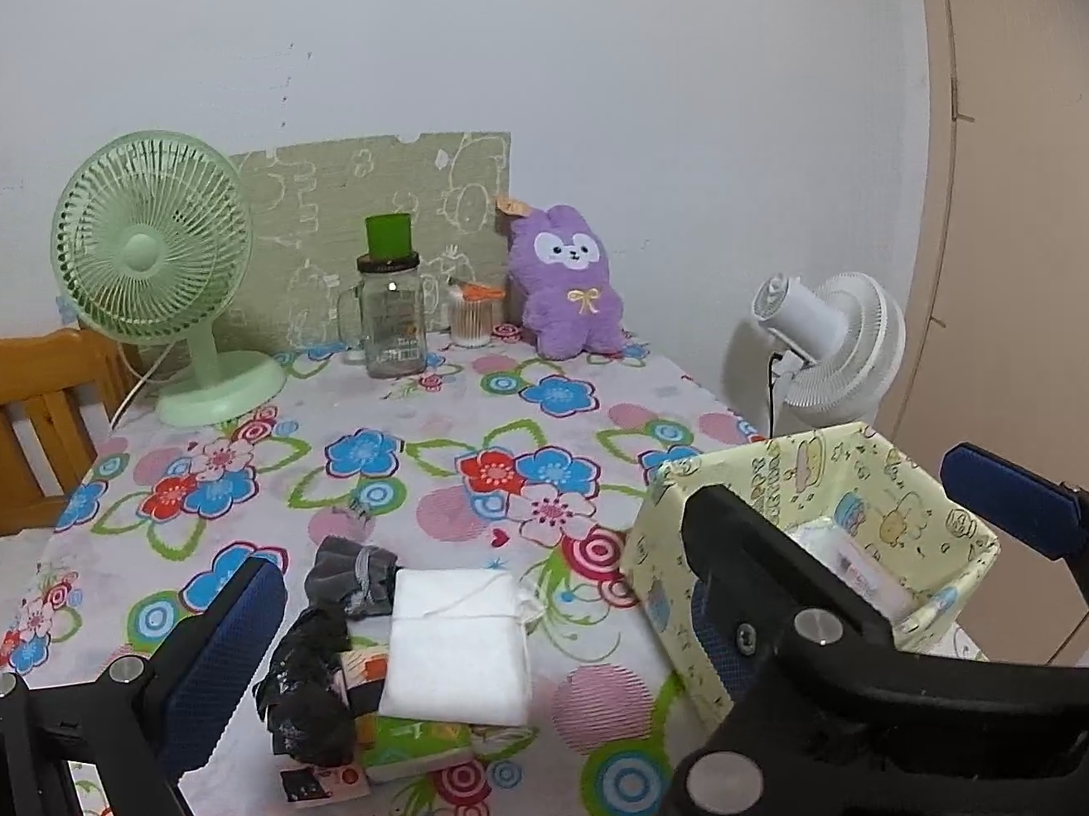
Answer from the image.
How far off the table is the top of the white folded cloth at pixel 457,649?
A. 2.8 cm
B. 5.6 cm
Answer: B
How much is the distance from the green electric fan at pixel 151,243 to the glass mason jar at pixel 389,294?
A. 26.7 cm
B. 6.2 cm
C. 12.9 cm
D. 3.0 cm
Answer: A
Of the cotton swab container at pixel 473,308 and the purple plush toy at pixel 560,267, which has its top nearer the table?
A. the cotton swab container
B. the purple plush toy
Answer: A
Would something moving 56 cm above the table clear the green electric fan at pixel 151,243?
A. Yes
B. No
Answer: A
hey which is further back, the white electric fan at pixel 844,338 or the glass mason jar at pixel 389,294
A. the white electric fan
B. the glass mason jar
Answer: A
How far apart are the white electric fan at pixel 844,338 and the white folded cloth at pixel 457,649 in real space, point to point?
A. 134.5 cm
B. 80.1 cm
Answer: B
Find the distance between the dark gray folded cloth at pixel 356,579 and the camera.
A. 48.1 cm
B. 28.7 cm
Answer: B
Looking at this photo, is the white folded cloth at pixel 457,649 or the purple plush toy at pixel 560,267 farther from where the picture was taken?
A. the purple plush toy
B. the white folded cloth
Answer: A
